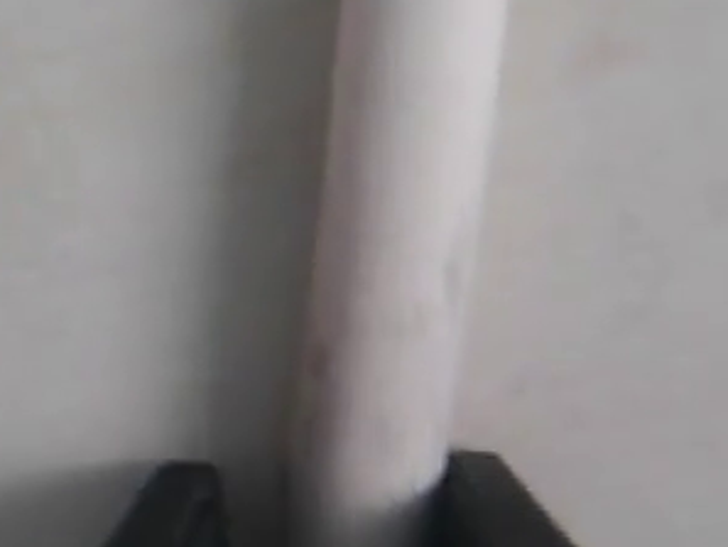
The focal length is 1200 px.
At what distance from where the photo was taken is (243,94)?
0.365ft

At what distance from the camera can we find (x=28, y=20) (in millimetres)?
109

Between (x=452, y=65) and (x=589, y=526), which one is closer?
(x=452, y=65)

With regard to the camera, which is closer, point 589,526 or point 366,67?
point 366,67

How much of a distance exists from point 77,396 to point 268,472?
2.1 cm

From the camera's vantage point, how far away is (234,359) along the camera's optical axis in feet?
0.39

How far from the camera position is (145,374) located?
4.69 inches

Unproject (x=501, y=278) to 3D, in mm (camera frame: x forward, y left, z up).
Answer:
(117, -13, 0)

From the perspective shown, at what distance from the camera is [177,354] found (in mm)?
119

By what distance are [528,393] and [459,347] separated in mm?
11

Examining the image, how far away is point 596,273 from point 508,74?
2.1 cm

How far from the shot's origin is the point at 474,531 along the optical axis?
0.333 ft

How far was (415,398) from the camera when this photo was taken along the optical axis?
0.11 meters

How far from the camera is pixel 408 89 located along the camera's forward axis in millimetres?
103

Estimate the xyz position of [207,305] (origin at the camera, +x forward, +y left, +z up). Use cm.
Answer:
(11.7, 1.5, -0.3)

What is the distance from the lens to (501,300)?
0.12 metres

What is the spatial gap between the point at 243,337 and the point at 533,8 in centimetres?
4.2

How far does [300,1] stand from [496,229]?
2.8 centimetres

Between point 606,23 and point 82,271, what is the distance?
0.179 ft

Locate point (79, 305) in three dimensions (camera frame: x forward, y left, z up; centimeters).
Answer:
(11.7, 2.8, -0.3)

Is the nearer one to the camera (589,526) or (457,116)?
(457,116)
